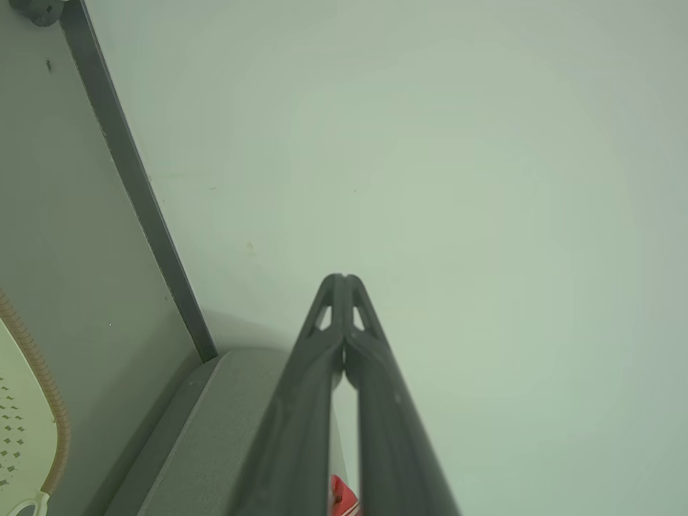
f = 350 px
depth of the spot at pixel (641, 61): 47.0 cm
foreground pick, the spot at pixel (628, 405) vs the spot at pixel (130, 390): The spot at pixel (130, 390)
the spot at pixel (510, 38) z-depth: 48.2 cm
